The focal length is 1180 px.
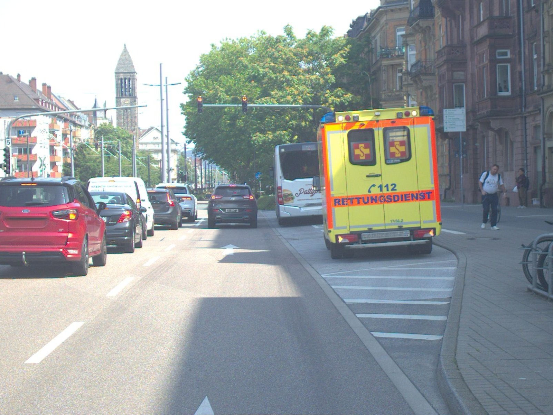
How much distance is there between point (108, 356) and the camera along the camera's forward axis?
10.6m

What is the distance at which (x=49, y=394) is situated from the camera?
8579mm

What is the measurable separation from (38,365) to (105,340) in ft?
4.93

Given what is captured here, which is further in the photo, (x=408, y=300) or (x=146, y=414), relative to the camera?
(x=408, y=300)

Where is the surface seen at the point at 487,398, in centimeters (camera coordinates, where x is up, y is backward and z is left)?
(-124, -774, -138)

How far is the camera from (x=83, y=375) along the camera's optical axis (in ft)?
30.9

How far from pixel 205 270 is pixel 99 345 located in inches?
369

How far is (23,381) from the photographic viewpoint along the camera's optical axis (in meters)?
9.05

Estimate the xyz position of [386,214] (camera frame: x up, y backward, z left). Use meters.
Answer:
(-0.13, -21.82, -2.03)

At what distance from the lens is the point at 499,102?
5432 centimetres

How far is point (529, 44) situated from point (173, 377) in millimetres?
46311

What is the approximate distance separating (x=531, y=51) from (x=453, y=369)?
46.1m

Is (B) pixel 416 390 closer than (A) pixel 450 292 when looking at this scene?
Yes

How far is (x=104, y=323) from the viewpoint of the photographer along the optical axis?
1285cm

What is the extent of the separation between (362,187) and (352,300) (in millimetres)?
6636

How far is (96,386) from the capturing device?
29.1 ft

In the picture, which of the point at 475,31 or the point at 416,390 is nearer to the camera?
the point at 416,390

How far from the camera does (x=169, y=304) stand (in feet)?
49.2

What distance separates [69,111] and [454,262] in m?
42.1

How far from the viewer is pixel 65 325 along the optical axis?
1263 centimetres

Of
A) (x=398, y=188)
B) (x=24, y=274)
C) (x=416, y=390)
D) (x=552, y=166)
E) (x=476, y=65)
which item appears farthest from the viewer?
(x=476, y=65)

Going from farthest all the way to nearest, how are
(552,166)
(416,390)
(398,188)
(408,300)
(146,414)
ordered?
1. (552,166)
2. (398,188)
3. (408,300)
4. (416,390)
5. (146,414)

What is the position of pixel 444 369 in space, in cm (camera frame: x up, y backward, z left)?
(-131, -962, -136)
